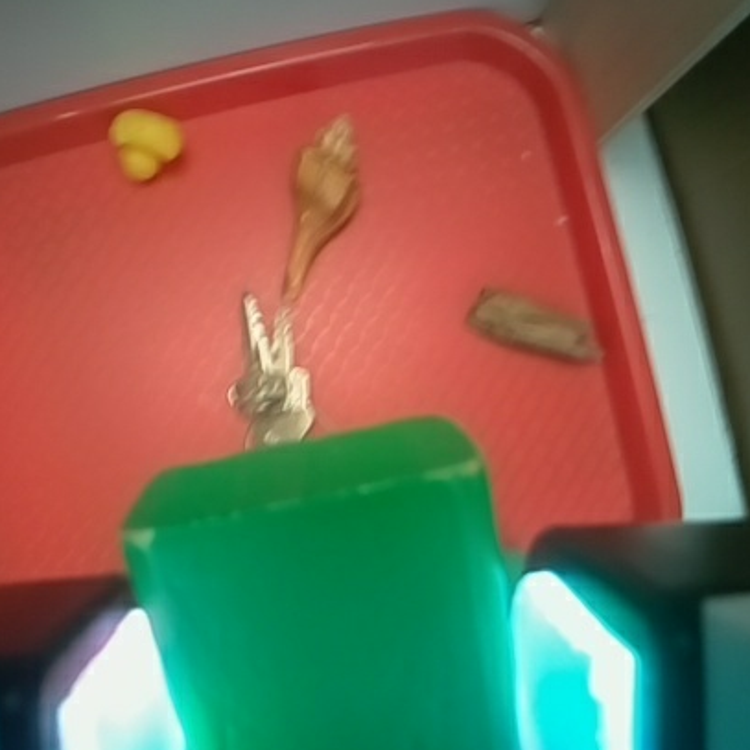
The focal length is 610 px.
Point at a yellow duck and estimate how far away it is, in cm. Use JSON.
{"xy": [146, 137], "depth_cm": 28.2}
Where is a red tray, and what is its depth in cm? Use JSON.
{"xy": [11, 319], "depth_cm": 29.6}
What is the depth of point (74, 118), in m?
0.290
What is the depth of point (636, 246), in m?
0.310
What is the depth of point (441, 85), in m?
0.306
